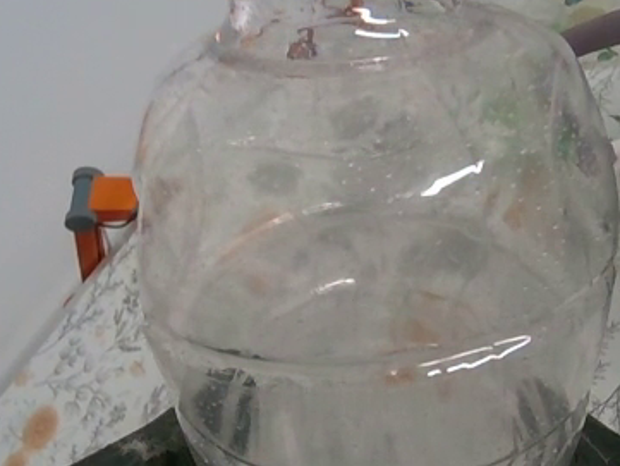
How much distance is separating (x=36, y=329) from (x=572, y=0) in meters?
0.570

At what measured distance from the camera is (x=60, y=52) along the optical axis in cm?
62.0

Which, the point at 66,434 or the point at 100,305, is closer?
the point at 66,434

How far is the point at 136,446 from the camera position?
0.323 feet

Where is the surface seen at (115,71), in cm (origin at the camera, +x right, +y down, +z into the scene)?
(-17.6, -14.6, 65.7)

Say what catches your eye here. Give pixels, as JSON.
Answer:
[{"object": "clear bottle", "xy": [371, 236]}]

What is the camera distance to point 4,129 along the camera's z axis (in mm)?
613

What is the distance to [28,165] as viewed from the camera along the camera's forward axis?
2.088 ft

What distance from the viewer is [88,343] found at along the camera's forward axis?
629 millimetres

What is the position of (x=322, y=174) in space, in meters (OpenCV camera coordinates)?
(0.002, -0.008, 0.098)

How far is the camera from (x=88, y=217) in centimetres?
69.1

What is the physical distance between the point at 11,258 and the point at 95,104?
16.4 centimetres

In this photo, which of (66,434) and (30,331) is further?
(30,331)

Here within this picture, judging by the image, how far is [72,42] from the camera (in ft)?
2.046

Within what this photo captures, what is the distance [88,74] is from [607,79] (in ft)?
1.459

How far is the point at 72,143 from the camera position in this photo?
0.656m

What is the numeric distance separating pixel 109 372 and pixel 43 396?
7.5cm
